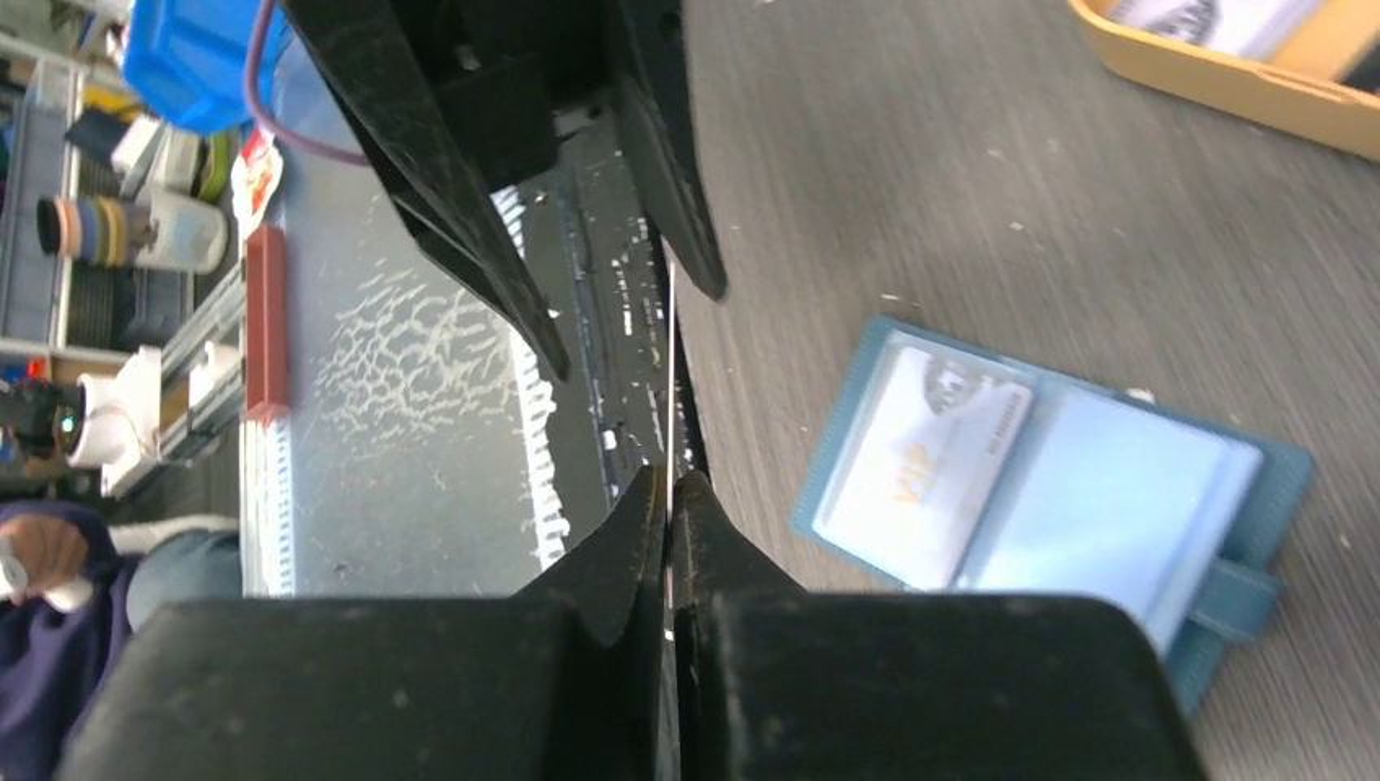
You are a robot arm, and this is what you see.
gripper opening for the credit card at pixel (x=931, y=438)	6 cm.
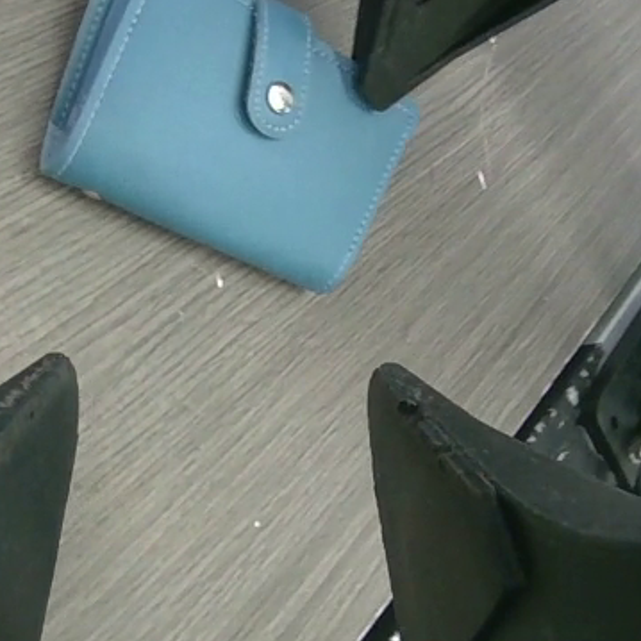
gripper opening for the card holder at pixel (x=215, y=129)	8 cm.
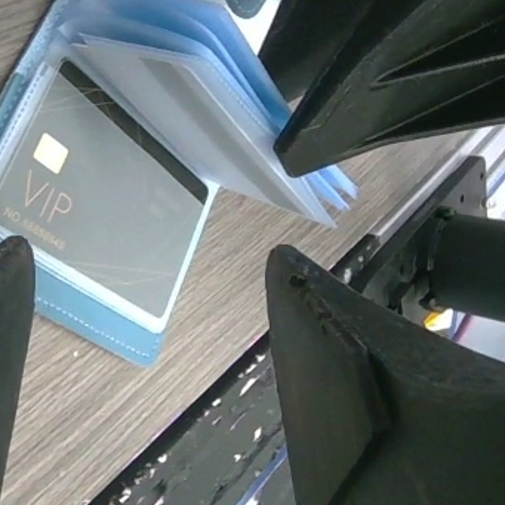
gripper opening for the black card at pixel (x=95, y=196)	5 cm.
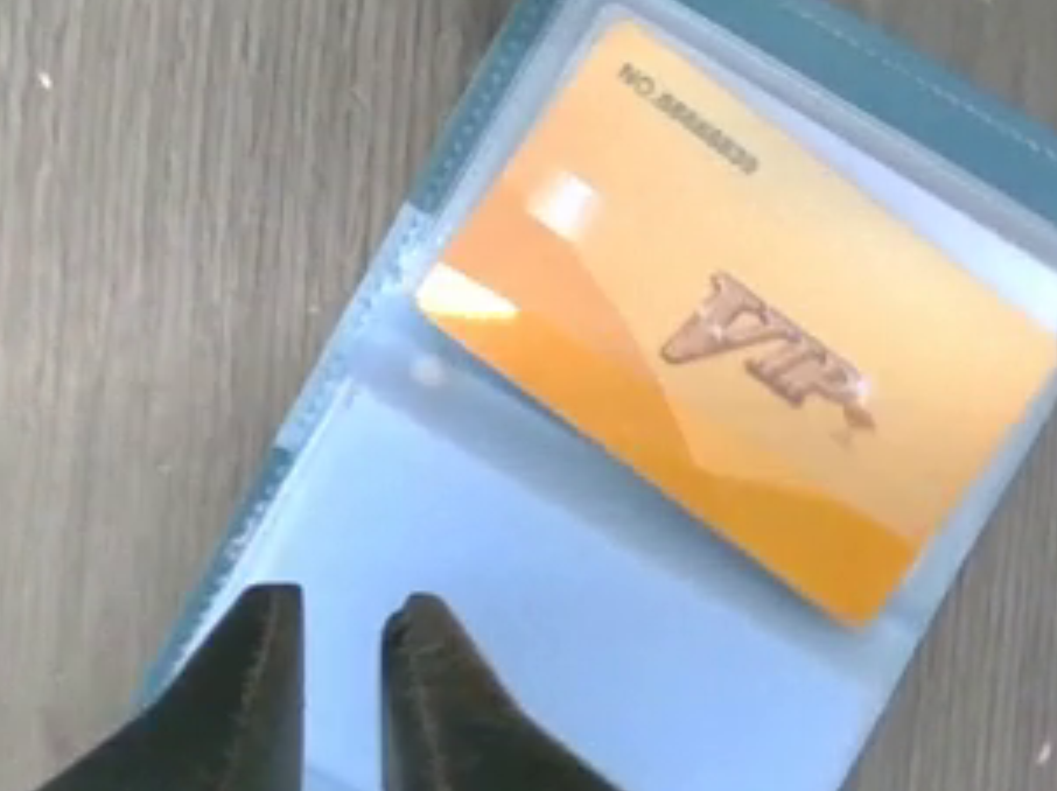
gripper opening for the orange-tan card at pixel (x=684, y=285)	5 cm.
